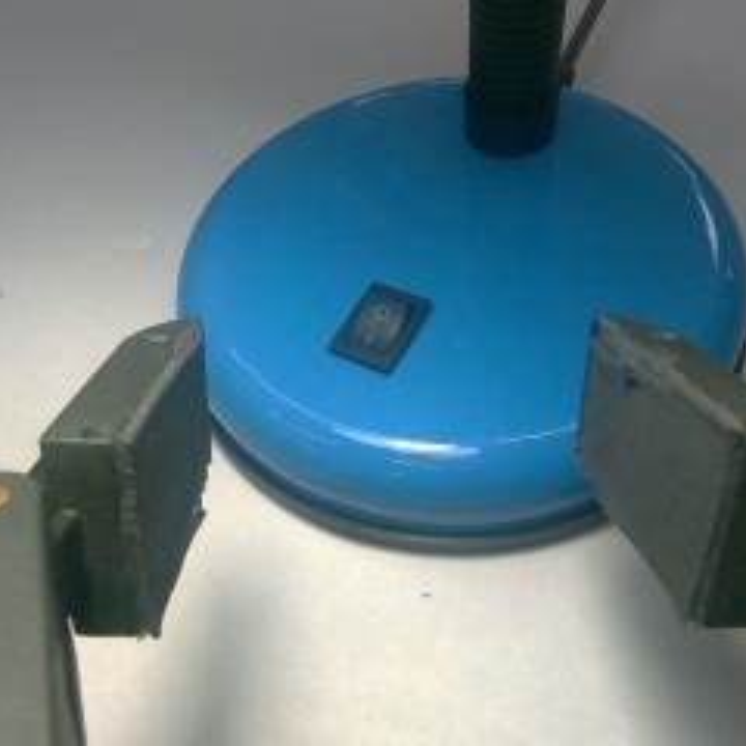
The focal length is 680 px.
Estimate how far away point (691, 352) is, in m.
0.09
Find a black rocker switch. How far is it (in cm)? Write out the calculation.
Location: (380, 327)
Edges: (351, 311), (410, 341)
Apparent span = √((410 − 351)² + (341 − 311)²) = 66 px
True span ≈ 1.5 cm
Distance from the camera = focal length × true span / apparent span = 680 × 1.5 / 66 = 15.5 cm
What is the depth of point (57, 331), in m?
0.19
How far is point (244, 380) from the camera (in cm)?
14.8
